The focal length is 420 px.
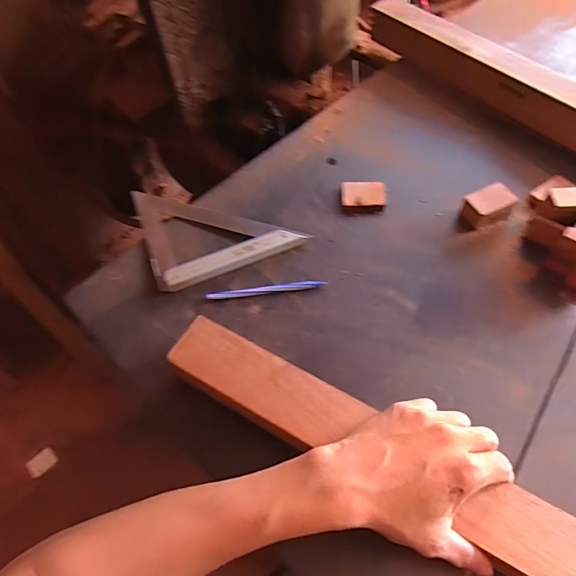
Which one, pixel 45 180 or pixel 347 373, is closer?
pixel 347 373

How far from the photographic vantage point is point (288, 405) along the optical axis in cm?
37.3

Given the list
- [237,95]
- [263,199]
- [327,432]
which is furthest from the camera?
[237,95]

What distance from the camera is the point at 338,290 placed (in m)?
0.492

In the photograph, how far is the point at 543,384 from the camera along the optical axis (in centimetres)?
42.6

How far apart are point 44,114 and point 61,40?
20.2 centimetres

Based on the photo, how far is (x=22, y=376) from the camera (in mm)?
1280

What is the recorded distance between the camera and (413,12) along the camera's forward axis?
709 millimetres

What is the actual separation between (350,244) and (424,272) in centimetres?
9.4

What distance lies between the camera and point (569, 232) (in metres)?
0.456

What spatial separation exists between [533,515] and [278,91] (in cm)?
73.1

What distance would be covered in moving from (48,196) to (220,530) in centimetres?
131.5

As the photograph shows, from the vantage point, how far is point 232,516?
29.4 centimetres

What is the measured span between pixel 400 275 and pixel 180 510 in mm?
338

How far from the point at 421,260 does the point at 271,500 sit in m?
0.332

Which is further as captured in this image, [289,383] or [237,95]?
[237,95]

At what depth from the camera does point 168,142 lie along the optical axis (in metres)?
0.983

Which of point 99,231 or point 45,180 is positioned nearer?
point 45,180

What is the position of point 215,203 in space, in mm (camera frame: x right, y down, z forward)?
(-98, -114, 572)

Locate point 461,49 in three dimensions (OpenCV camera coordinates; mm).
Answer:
(267, -368, 651)

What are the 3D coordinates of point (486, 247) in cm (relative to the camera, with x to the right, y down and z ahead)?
(24.4, -4.9, 52.0)

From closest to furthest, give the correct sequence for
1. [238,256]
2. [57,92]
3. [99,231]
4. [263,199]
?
[238,256] < [263,199] < [57,92] < [99,231]

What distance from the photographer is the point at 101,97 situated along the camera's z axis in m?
0.995
